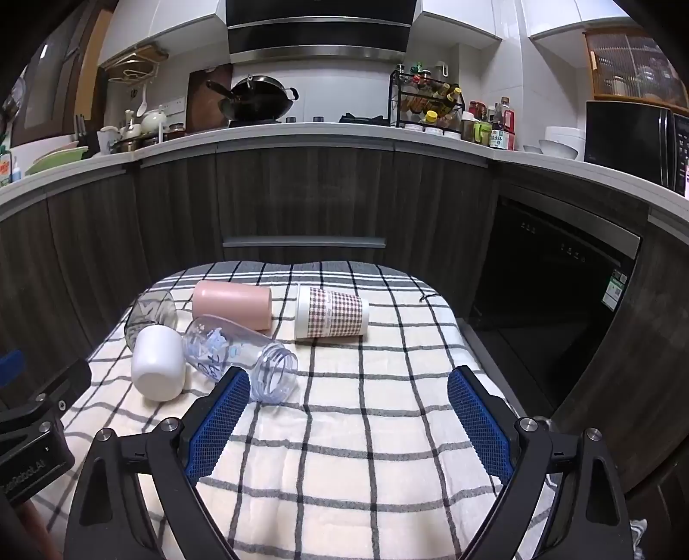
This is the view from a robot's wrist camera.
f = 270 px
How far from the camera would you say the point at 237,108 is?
Approximately 803 mm.

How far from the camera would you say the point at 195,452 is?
Approximately 62 mm.

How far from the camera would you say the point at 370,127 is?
Approximately 709 mm.

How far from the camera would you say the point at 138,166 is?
Approximately 685 mm.

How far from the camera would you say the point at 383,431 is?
Approximately 235 mm.

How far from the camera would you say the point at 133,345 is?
Approximately 265 mm.

